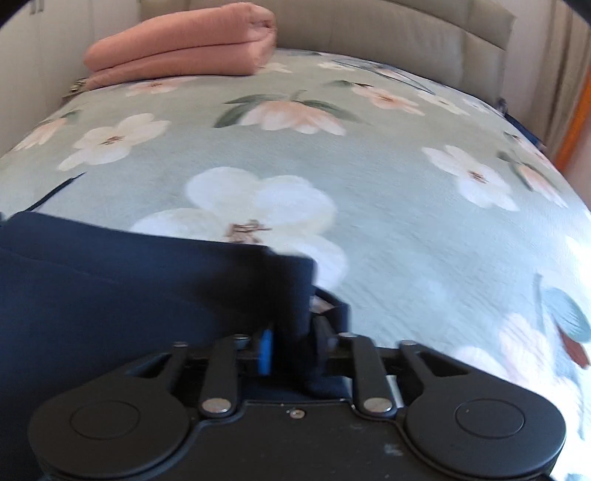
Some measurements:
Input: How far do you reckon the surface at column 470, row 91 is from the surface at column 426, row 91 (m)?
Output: That's roughly 0.515 m.
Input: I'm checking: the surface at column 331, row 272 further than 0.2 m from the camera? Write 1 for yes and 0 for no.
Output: 1
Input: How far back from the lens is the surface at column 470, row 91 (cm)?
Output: 105.0 cm from the camera.
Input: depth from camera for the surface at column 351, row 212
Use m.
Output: About 0.311 m from the camera.
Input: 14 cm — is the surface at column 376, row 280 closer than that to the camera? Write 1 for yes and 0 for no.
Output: 0
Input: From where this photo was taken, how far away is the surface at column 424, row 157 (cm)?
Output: Its depth is about 44.1 cm.
